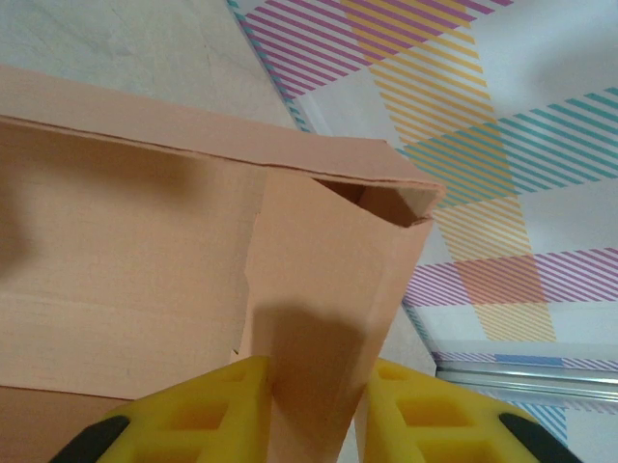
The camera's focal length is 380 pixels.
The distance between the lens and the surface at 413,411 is 7.0 cm.
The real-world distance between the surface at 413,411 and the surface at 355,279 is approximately 2.7 cm.
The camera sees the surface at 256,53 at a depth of 35.9 cm.
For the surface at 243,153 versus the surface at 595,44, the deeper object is the surface at 595,44.
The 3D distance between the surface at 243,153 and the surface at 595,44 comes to 32.4 cm.
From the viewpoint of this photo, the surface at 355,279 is 6.8 cm away.
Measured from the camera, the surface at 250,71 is 33.1 cm away.
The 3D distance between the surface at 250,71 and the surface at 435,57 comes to 15.7 cm.
